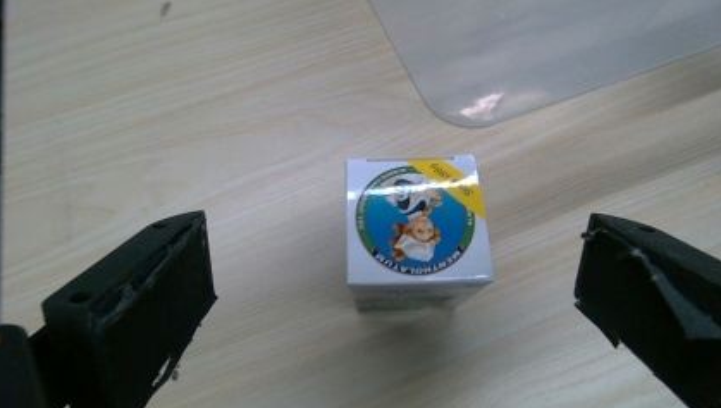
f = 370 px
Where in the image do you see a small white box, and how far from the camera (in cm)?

(417,229), 12 cm

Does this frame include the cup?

No.

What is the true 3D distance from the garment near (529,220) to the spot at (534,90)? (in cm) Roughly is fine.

I can't tell, because I don't see any garment.

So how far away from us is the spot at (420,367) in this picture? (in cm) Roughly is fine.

Around 16 cm.

